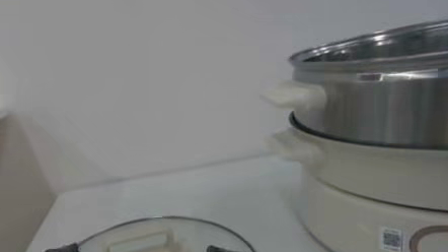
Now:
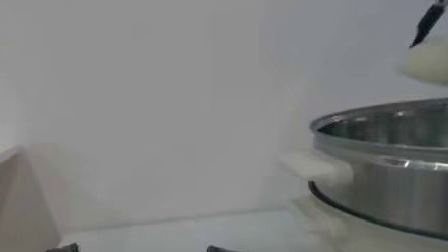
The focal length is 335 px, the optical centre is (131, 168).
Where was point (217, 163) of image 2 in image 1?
[205, 112]
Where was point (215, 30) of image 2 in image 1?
out of view
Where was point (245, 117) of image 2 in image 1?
[231, 63]
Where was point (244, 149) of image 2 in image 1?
[231, 97]
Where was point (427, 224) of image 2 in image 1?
[396, 137]
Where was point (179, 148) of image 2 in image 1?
[166, 100]
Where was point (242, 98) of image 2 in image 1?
[227, 44]
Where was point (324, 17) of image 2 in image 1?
out of view
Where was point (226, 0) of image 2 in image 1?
out of view
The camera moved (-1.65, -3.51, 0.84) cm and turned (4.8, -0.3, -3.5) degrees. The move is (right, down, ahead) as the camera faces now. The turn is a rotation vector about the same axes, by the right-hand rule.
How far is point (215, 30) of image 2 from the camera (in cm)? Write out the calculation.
Same point in image 1: out of view, so can't triangulate
Depth by eye ~ 60.2 cm
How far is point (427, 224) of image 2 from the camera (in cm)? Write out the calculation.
Same point in image 1: (396, 137)
Lens distortion: small
Without the rotation = (396, 137) rotated by (-4.8, 0.3, 3.5) degrees = (399, 181)
Shift in y = 181 - 224 = -43 px
Pixels from centre = 181 - 168 = 13 px
Depth = (focal length * move down - pixels from centre * move ahead) / shift = (335 * (-3.51) - 13 * 0.84) / (-43) = (-1175.85 - 10.92) / (-43) = -1186.77 / (-43) = 27.6 cm
